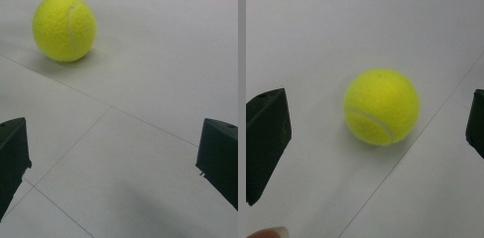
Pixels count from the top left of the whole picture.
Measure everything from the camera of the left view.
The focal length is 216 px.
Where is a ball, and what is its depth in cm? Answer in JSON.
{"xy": [64, 30], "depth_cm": 20.2}
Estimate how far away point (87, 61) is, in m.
0.24
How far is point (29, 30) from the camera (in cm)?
31.3
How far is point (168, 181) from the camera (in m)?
0.14
